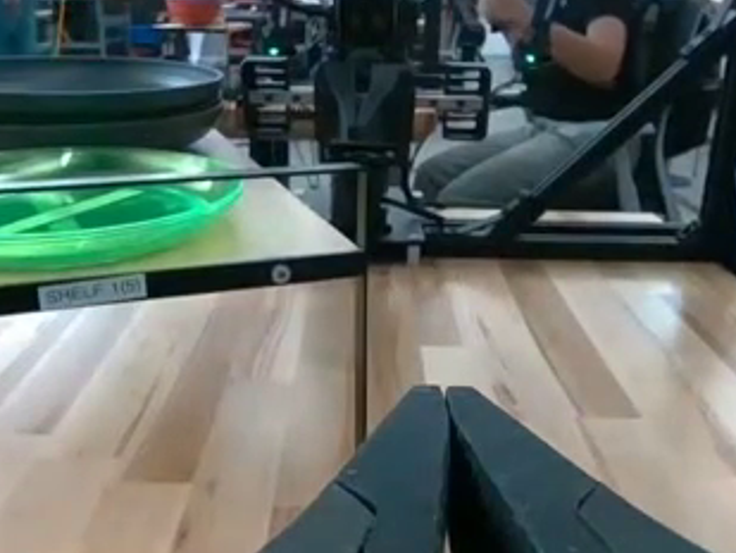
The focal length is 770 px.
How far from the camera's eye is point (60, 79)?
532 millimetres

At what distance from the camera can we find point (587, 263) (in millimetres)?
756

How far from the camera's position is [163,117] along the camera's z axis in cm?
44.0

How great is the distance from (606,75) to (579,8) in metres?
0.178

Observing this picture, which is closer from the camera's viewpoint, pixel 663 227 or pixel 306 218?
pixel 306 218

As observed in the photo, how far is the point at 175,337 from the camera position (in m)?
0.581

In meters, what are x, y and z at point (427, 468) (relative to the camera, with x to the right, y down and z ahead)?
(0.006, 0.019, 0.077)

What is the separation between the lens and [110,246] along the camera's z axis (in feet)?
0.950

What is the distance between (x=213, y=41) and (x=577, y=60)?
982 millimetres

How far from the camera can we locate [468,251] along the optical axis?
76.0 cm

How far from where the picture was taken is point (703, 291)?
0.689m

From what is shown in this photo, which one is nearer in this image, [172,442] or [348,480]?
[348,480]

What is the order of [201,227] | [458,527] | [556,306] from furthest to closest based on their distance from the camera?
1. [556,306]
2. [201,227]
3. [458,527]

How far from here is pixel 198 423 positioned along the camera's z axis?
1.528ft

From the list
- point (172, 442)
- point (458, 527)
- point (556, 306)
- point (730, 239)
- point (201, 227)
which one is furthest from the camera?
point (730, 239)

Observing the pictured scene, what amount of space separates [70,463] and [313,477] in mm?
134

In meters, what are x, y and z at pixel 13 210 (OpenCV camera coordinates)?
(-0.152, -0.028, 0.332)

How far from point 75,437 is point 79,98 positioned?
191 mm

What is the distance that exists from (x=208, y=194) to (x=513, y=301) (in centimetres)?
37.7

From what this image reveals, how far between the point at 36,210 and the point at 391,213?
1.627 feet

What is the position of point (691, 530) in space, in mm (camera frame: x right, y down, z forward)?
(161, 126, 376)

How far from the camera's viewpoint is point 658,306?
2.153 ft

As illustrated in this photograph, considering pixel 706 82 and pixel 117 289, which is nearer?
pixel 117 289
